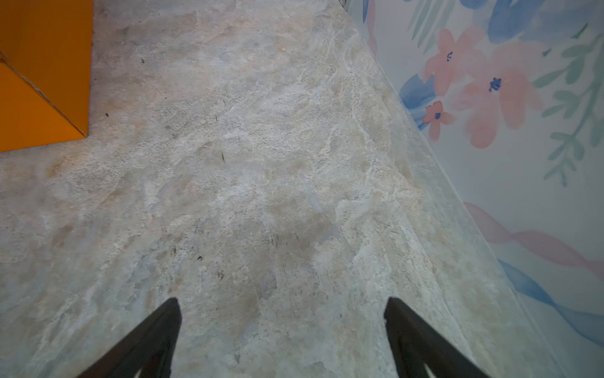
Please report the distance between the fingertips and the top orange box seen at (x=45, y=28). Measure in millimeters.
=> roughly 288 millimeters
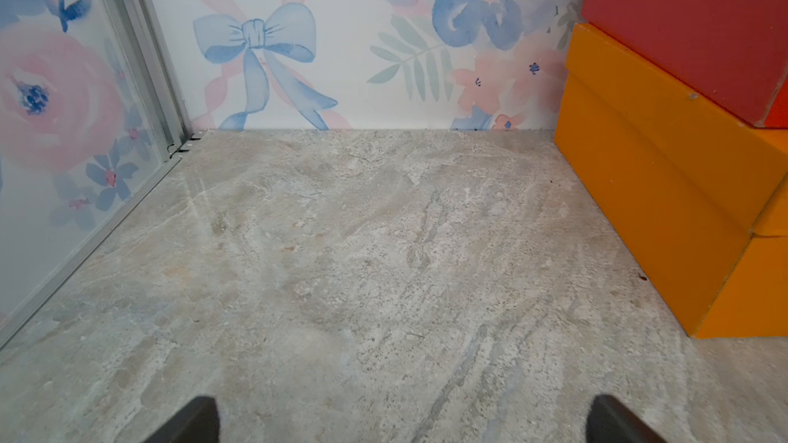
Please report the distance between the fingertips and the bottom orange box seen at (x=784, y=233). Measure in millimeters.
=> roughly 205 millimeters
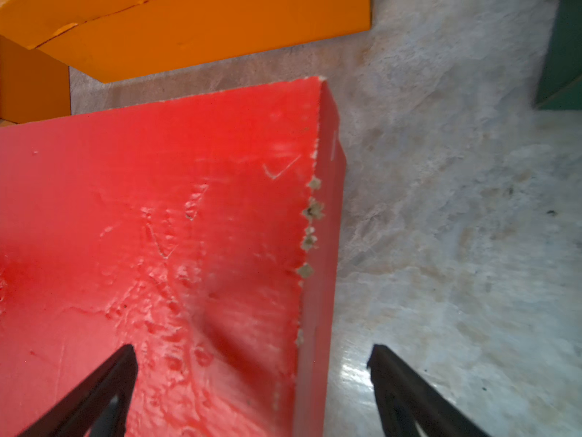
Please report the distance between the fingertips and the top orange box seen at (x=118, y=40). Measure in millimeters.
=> roughly 283 millimeters
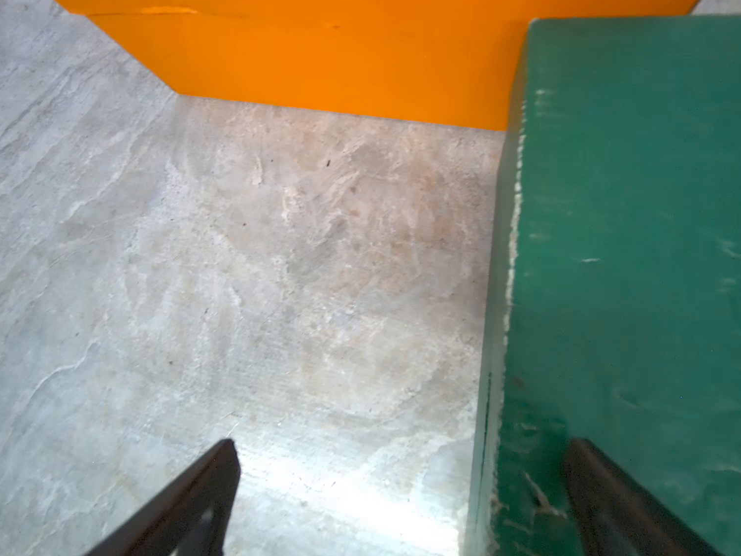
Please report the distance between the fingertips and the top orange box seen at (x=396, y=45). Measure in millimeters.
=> roughly 184 millimeters
